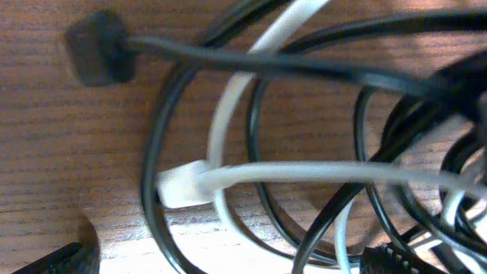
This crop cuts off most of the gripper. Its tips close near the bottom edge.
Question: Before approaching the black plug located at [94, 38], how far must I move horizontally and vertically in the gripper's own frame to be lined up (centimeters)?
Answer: 3.6 to the left and 6.6 up

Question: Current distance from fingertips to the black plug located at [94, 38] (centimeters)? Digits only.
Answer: 7.7

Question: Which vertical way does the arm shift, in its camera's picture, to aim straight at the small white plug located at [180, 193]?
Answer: up

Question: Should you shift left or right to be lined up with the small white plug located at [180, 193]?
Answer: left

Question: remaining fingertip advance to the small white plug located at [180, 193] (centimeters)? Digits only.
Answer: 0.9

